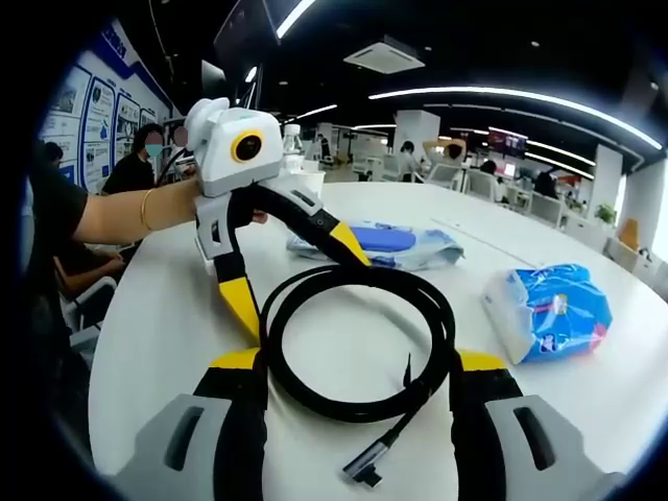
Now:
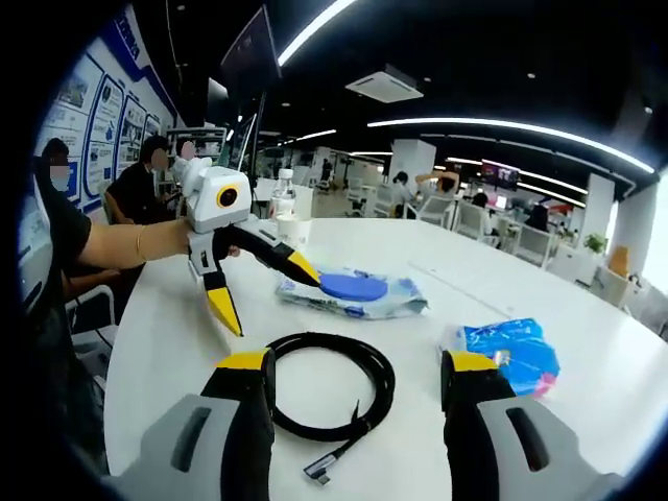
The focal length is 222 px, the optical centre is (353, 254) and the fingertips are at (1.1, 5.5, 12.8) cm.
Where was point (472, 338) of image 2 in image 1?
[531, 280]
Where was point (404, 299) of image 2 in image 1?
[437, 247]
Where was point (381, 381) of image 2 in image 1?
[438, 327]
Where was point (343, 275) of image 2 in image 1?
[364, 227]
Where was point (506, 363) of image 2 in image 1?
[564, 312]
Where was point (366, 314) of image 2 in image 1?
[398, 265]
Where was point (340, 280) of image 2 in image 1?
[361, 232]
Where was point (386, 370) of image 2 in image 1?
[444, 311]
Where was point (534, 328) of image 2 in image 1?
[585, 273]
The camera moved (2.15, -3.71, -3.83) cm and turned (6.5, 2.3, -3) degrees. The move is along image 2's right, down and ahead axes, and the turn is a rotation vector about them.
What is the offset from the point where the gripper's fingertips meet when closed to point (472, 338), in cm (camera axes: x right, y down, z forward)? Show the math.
Match in image 1: (531, 280)
Lens distortion: too large to triangulate
Depth by eye: about 18.2 cm
Right of the camera: about 11.6 cm
Down from the camera: about 8.2 cm
Offset = (right, down, depth) - fingertips = (11.6, 8.2, 18.2) - (1.1, 5.5, 12.8) = (10.5, 2.7, 5.4) cm
Between the fingers? no
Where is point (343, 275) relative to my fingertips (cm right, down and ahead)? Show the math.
Match in image 1: (364, 227)
Lens distortion: small
Corrected for the turn = (364, 227) rotated by (-6.5, -2.3, 3) degrees = (356, 253)
Disparity in y = 253 - 275 = -22 px
Pixels from centre = 253 - 254 = -1 px
Depth = (focal length * move down - pixels from centre * move ahead) / disparity = (222 * (-3.71) - (-1) * (-3.83)) / (-22) = (-823.62 - 3.83) / (-22) = -827.45 / (-22) = 37.6 cm
Right of the camera = (x - centre x) * depth / focal length = (343 - 353) * 37.6 / 222 = -1.7 cm
Down from the camera = (y - centre y) * depth / focal length = (275 - 254) * 37.6 / 222 = 3.6 cm
Offset = (right, down, depth) - fingertips = (-1.7, 3.6, 37.6) - (1.1, 5.5, 12.8) = (-2.8, -1.9, 24.8) cm
Between the fingers? no
